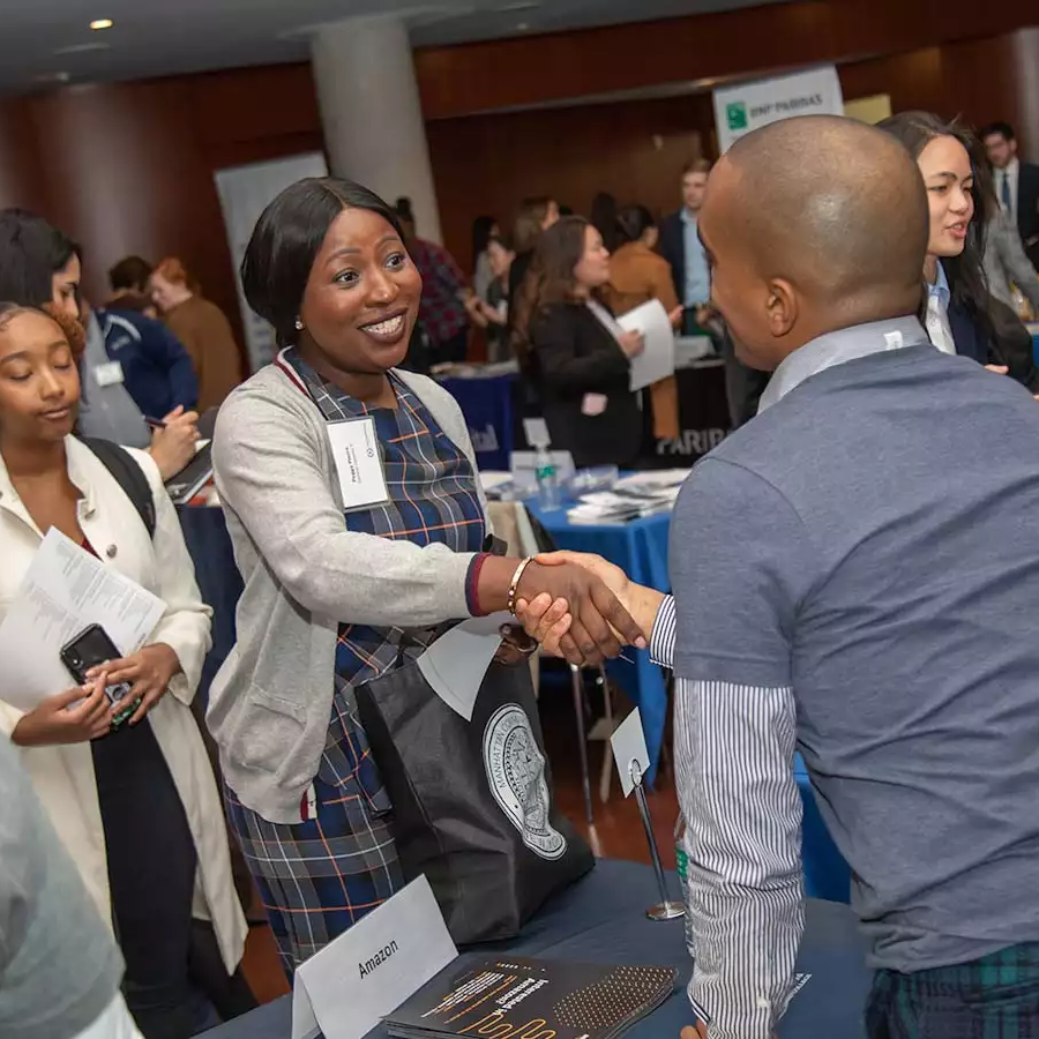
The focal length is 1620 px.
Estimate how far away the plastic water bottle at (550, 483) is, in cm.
533.2
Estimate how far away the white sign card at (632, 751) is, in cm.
189.0
